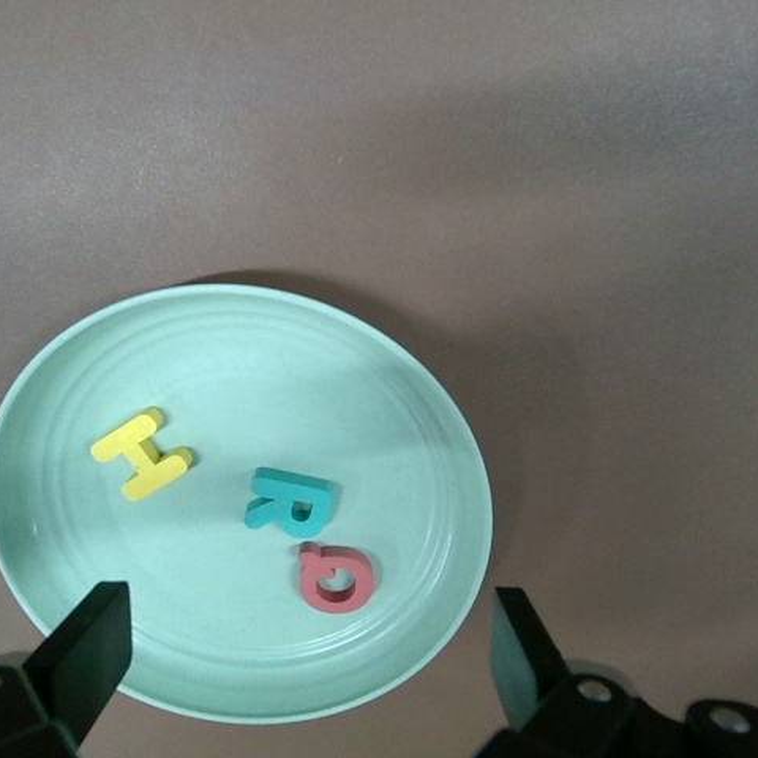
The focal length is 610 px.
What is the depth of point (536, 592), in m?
0.281
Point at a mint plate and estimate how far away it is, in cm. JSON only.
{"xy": [430, 427], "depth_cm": 23.9}
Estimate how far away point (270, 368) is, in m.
0.240
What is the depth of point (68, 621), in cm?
12.7
